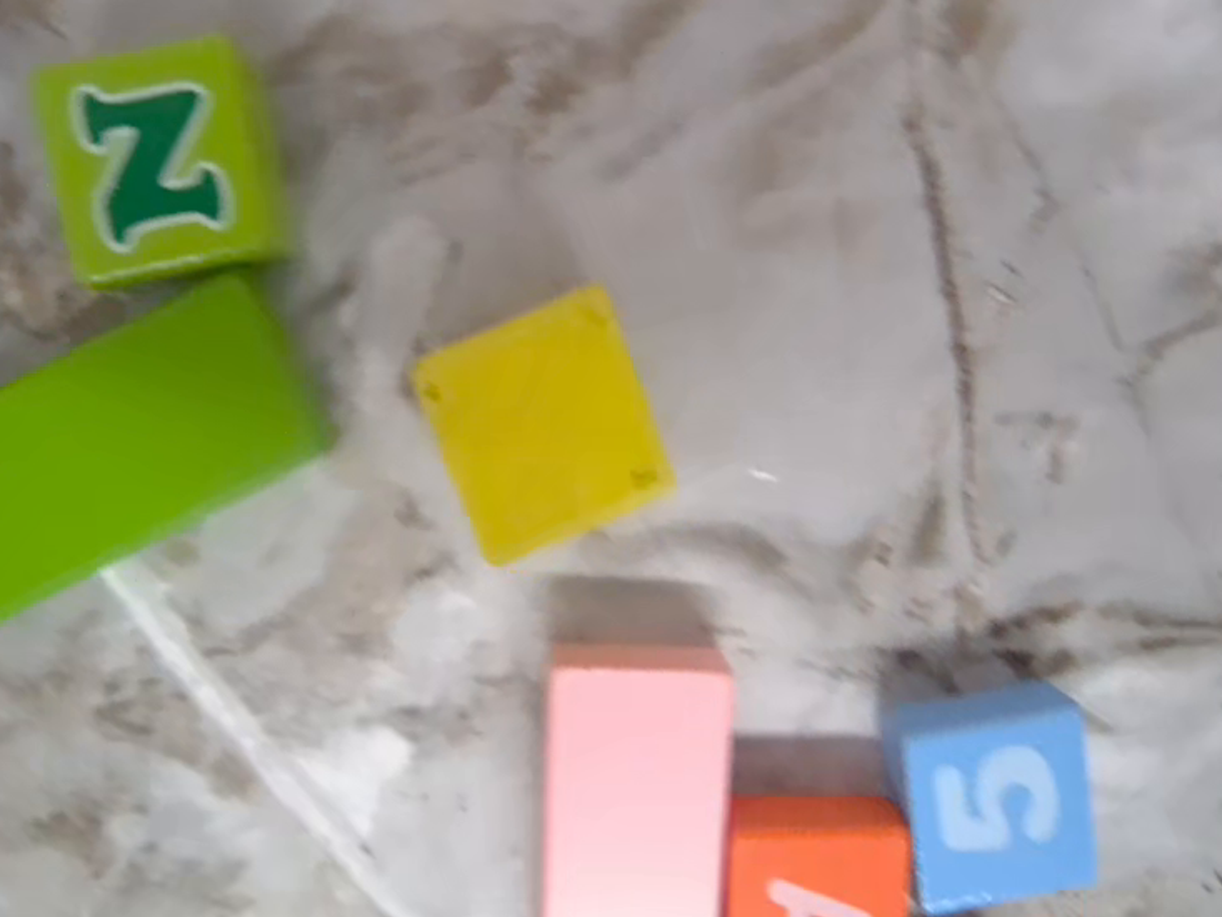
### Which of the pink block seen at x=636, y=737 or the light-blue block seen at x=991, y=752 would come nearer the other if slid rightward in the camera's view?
The pink block

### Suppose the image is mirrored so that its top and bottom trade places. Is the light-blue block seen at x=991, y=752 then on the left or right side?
Right

